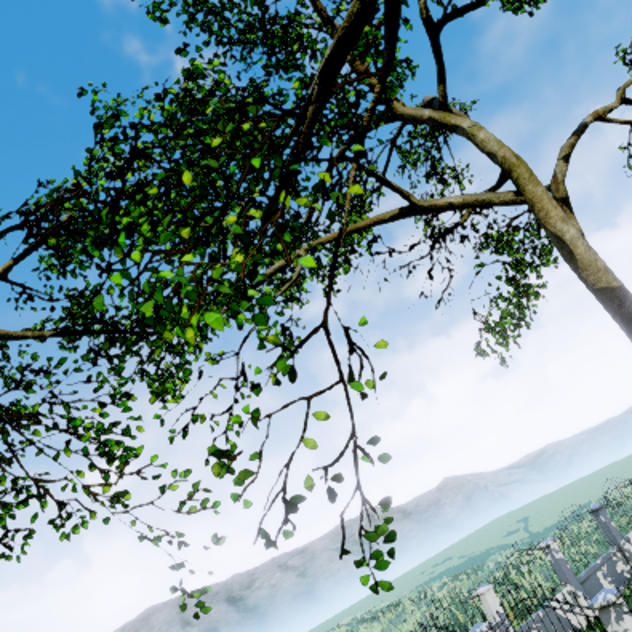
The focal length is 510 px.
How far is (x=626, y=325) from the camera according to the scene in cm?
1417

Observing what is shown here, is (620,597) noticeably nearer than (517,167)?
Yes

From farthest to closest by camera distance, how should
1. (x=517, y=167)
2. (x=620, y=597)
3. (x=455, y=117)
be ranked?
1. (x=455, y=117)
2. (x=517, y=167)
3. (x=620, y=597)

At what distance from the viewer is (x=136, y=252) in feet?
16.1

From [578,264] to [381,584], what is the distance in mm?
13094

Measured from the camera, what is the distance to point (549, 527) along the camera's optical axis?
40696 millimetres

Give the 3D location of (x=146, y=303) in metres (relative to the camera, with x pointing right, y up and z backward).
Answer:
(-1.11, 0.09, -3.58)

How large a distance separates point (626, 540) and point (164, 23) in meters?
27.4

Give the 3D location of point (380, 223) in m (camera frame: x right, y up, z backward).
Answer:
(2.62, 3.65, -19.77)

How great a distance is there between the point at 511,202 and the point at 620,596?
41.2ft

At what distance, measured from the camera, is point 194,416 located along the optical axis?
50.0ft

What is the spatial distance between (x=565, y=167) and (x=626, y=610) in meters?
14.6

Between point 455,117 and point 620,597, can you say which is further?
point 455,117

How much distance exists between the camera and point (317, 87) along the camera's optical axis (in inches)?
253

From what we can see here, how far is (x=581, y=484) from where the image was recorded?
65063 millimetres

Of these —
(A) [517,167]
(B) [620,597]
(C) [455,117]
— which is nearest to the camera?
(B) [620,597]

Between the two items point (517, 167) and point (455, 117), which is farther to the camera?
point (455, 117)

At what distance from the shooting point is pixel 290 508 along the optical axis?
5278mm

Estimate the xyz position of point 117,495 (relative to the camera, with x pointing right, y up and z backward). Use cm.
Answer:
(-404, -372, -1124)

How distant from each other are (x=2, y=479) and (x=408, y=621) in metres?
25.4

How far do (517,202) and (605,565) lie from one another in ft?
40.7

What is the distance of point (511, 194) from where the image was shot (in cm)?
1673

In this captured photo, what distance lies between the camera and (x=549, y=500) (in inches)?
2663
